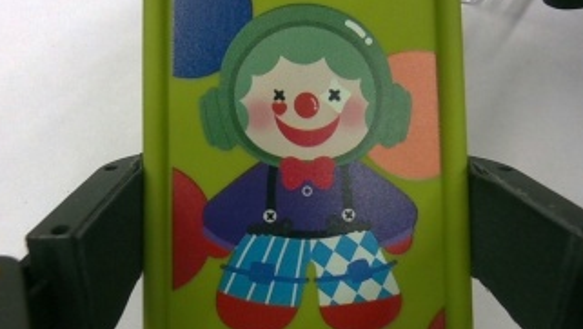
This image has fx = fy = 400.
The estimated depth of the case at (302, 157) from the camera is 8.5 cm.
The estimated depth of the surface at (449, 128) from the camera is 8.7 cm.
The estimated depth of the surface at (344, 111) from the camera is 8.6 cm.
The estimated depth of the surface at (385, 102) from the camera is 8.6 cm.
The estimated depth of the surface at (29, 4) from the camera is 24.5 cm.
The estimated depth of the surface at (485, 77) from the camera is 21.8 cm.
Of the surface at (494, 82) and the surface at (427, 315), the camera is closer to the surface at (427, 315).
